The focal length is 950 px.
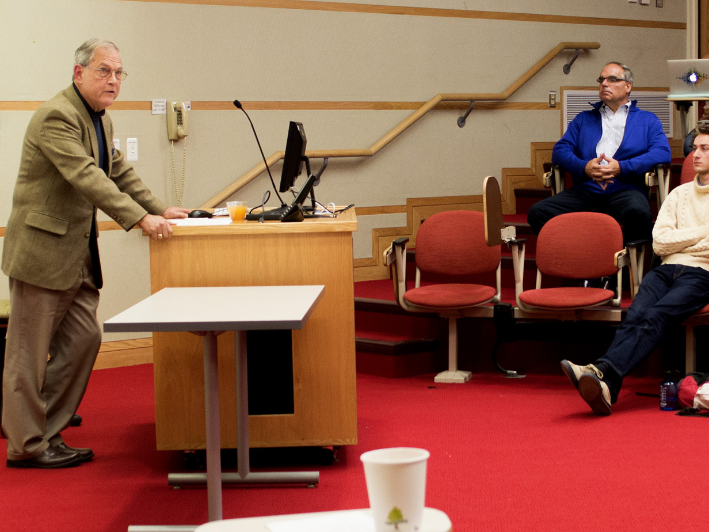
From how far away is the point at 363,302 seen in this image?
5596 millimetres

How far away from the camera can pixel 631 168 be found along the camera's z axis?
5.55m

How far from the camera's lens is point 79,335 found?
379 cm

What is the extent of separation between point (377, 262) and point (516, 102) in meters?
1.67

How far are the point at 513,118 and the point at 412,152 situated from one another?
941 millimetres

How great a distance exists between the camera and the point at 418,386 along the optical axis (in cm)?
497

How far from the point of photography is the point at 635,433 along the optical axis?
13.2 feet

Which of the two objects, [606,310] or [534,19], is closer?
[606,310]

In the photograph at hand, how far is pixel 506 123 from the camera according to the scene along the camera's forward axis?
7070 millimetres

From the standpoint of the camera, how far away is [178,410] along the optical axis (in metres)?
3.61

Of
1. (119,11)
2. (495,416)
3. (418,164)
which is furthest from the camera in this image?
(418,164)

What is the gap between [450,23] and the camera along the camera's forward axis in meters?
6.74

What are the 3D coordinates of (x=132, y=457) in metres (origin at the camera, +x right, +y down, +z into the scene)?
(-0.90, 0.77, 3.83)

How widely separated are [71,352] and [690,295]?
2811 mm

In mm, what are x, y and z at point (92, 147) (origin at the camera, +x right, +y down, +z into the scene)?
(-1029, -466, 3668)

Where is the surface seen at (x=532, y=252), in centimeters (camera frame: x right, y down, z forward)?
(112, -9, 608)

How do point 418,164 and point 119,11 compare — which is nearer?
point 119,11

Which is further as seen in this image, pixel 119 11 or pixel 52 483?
pixel 119 11

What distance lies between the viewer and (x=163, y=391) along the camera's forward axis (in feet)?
11.8

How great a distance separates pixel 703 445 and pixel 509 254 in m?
2.52

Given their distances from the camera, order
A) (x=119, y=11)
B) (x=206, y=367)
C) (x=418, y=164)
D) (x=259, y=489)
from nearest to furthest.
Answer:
(x=206, y=367) < (x=259, y=489) < (x=119, y=11) < (x=418, y=164)

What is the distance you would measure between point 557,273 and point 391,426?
1401mm

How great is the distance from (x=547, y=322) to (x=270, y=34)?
2503 millimetres
